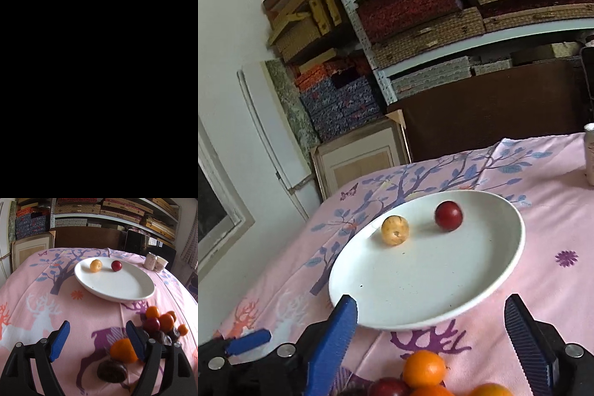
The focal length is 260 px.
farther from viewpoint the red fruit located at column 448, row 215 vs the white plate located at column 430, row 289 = The red fruit
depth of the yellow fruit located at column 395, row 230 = 14.9 inches
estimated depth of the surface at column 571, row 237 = 10.0 inches
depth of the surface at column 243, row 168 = 50.0 inches
